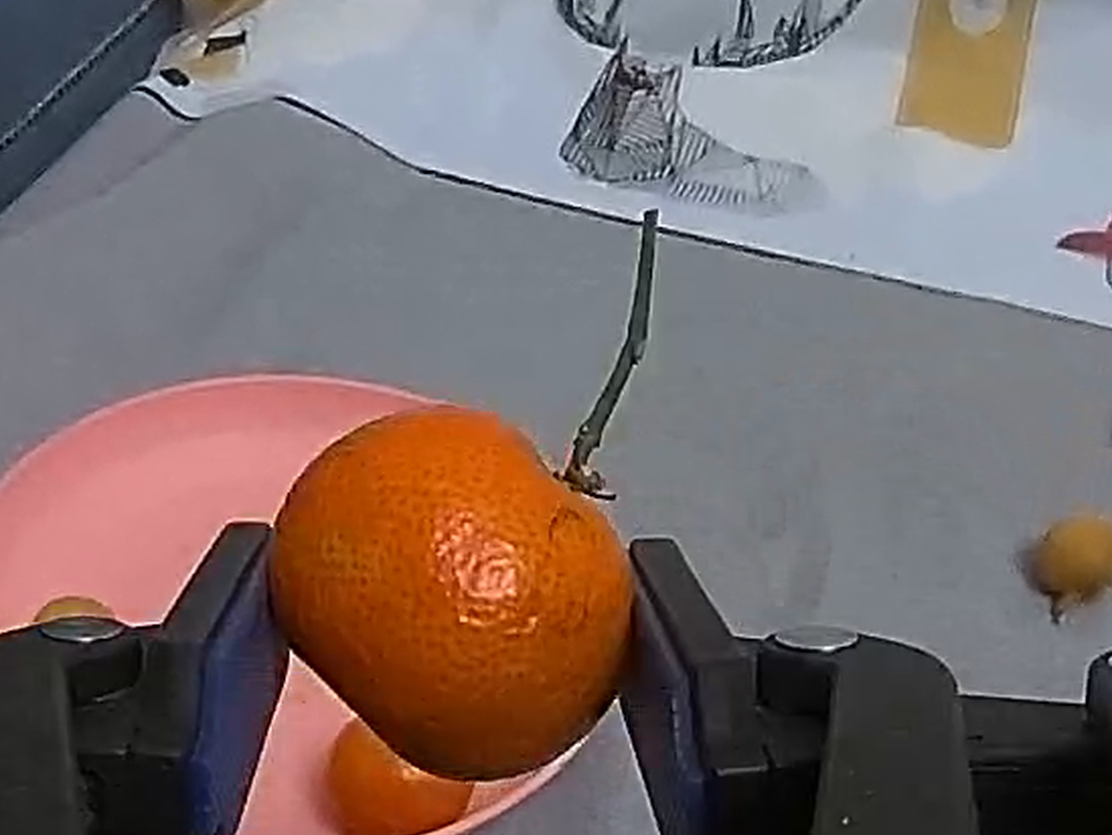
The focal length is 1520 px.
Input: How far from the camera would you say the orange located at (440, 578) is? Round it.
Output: I'd say 12 cm.
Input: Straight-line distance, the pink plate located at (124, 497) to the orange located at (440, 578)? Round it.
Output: It's about 38 cm.
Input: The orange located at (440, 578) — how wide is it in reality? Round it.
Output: Maybe 3 cm.
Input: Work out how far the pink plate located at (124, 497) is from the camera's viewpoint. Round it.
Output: Close to 48 cm.
